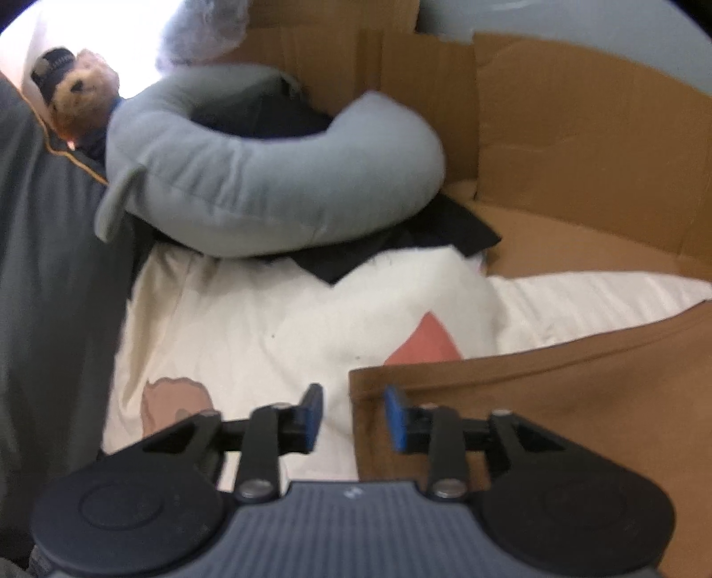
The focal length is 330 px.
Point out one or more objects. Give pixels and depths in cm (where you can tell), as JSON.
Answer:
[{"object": "grey U-shaped pillow", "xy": [267, 187], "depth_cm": 17.5}, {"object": "brown garment", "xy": [556, 400], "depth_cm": 15.5}, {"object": "white patterned bedsheet", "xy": [249, 320], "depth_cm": 20.2}, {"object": "teddy bear", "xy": [76, 94]}]

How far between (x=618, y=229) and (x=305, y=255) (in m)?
0.370

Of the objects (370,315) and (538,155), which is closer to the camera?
(370,315)

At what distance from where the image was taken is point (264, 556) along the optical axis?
1.53 inches

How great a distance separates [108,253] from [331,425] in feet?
0.647

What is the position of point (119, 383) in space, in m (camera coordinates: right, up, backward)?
(-0.173, -0.055, -0.190)

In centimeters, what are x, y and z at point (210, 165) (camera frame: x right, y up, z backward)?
(-8.6, 8.6, -16.8)

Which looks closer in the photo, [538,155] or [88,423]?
[88,423]

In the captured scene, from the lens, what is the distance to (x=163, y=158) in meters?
0.162

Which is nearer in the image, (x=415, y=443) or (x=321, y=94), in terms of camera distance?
(x=415, y=443)

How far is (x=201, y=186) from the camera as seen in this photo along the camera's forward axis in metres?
0.167

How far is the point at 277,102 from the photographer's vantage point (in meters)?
0.251

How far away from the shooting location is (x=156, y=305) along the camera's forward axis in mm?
220

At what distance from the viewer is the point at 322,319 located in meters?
0.193

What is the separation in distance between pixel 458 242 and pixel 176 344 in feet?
0.792

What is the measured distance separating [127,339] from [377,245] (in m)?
0.196

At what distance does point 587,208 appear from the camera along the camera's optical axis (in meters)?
0.305

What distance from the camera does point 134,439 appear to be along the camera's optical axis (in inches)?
7.23
